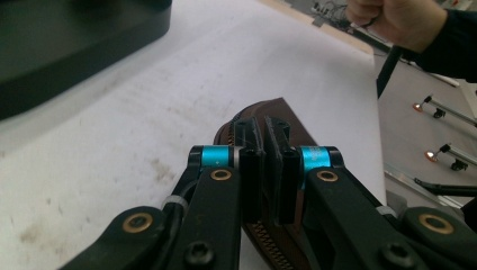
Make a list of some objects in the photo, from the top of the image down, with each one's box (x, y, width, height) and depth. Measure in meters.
black plastic object: [0, 0, 172, 119], 0.220 m
black plastic object: [414, 178, 63, 19], 1.203 m

